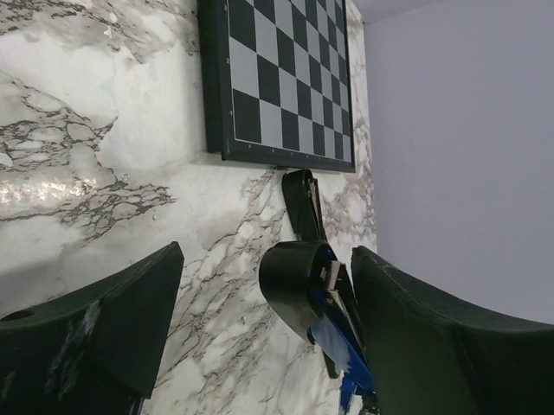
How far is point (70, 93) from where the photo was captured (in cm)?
15.5

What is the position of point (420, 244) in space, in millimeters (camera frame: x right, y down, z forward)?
(296, 68, 709)

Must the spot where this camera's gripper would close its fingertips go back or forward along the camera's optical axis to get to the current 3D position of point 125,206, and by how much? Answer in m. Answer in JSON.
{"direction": "forward", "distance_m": 0.030}

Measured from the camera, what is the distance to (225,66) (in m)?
0.23

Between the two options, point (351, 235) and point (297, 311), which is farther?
point (351, 235)

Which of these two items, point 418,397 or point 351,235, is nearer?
point 418,397

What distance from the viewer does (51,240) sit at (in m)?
0.15

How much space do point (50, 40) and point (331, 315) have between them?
6.97 inches

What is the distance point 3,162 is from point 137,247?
73mm

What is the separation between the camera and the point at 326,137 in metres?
0.40

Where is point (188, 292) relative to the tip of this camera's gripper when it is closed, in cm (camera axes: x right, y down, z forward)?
(-5.2, 3.3, 6.9)

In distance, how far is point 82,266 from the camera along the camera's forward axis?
15.8cm

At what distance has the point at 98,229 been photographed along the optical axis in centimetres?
16.5

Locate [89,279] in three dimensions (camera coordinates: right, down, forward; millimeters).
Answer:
(-90, 32, 160)

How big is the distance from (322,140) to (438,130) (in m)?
0.40

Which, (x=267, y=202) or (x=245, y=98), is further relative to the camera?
(x=267, y=202)

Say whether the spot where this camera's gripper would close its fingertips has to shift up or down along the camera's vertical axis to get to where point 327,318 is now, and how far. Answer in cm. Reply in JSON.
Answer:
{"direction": "down", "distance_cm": 3.1}

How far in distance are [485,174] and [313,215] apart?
0.47 meters

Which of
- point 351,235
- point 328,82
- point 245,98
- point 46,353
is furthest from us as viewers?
point 351,235

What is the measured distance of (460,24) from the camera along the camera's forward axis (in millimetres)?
637

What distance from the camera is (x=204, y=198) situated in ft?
0.77

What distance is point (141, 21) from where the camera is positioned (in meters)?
0.19

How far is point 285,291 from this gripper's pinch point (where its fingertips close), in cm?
2.2

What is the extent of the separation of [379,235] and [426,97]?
300mm

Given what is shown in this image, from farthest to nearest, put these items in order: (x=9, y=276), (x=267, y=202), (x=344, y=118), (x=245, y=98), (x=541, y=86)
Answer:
(x=541, y=86), (x=344, y=118), (x=267, y=202), (x=245, y=98), (x=9, y=276)

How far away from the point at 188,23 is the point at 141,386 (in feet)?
0.71

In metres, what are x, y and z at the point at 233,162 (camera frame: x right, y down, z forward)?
(-0.036, -0.038, 0.267)
